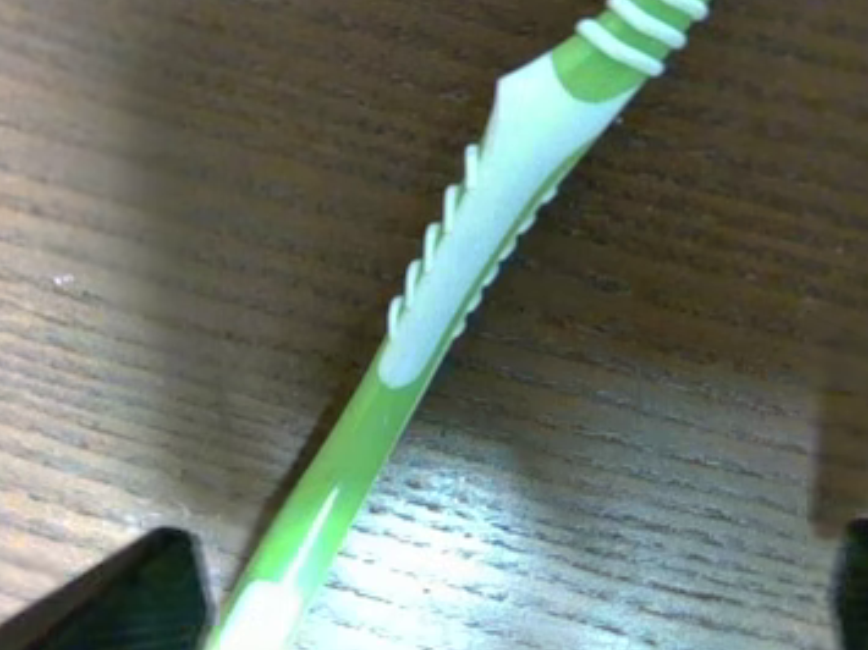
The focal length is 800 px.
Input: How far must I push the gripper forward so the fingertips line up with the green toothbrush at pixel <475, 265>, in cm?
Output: 1.1 centimeters.
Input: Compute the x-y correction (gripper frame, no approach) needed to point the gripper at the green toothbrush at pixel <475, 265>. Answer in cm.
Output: 0.2 centimeters left, then 3.5 centimeters up.
